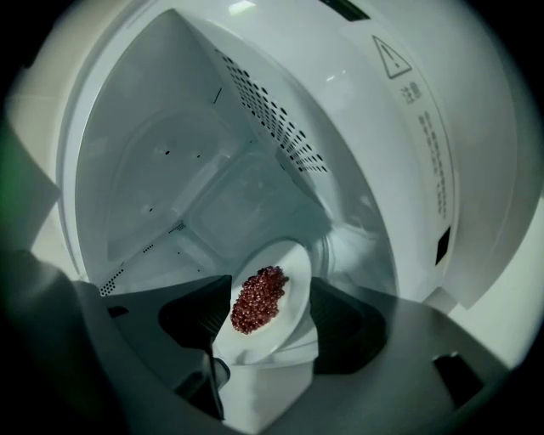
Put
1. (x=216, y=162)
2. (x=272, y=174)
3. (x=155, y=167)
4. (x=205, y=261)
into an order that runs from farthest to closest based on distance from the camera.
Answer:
(x=205, y=261)
(x=272, y=174)
(x=216, y=162)
(x=155, y=167)

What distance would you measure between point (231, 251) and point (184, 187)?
207 millimetres

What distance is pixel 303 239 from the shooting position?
192 mm

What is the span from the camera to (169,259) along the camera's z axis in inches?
9.54

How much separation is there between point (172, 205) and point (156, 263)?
13.0 cm

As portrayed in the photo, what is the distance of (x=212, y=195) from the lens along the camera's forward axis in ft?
0.962

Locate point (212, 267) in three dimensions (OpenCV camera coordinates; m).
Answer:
(-0.159, 0.138, 0.316)

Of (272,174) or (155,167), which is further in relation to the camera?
(272,174)

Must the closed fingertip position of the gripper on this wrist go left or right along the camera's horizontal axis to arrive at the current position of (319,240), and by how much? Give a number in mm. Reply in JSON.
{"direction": "right", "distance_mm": 67}

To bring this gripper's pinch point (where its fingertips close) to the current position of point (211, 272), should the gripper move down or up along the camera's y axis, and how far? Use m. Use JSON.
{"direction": "down", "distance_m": 0.095}

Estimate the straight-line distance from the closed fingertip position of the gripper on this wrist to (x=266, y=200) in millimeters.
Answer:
207

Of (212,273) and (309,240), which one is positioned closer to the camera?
(309,240)

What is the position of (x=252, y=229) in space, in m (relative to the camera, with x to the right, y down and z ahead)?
(-0.050, 0.034, 0.319)

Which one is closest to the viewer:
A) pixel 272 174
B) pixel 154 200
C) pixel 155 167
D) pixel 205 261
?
pixel 155 167

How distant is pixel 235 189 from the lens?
0.942 feet

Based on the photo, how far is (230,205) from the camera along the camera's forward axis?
11.91 inches

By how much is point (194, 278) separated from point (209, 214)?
16.3cm

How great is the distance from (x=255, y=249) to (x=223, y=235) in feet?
0.345

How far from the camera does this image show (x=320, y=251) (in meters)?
0.142

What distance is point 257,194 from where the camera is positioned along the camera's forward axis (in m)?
0.290

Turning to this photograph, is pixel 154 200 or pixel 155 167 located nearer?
pixel 155 167

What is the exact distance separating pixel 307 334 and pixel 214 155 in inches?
10.48

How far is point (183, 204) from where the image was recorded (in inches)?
9.78

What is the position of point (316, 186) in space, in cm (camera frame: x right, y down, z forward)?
(3.2, -2.1, 8.8)

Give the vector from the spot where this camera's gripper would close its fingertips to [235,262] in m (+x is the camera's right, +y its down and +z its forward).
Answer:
(-0.089, 0.066, 0.211)

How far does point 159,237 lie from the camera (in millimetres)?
229

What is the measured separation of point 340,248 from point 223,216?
271mm
